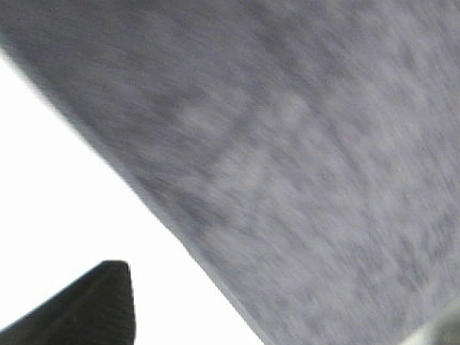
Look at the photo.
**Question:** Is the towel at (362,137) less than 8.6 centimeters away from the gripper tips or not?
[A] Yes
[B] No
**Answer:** [B]

